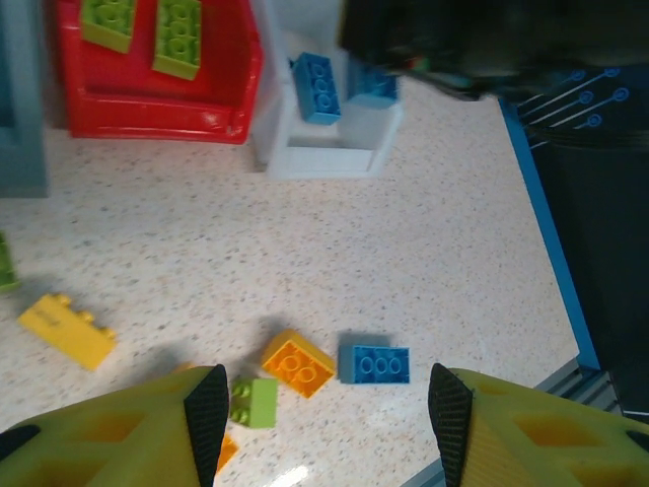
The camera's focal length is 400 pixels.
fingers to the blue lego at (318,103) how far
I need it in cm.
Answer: The gap between the jaw tips and the blue lego at (318,103) is about 32.1 cm.
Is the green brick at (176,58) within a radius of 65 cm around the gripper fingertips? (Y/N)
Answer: Y
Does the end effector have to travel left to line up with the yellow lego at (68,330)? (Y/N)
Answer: Y
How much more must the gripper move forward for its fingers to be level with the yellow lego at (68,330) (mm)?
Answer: Along the gripper's pointing direction, the yellow lego at (68,330) lies ahead of the fingertips by 101 mm.
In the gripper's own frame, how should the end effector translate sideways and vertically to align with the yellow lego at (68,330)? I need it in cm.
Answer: To center the yellow lego at (68,330) on the tool axis, the gripper moves 14.5 cm left and 6.9 cm down.
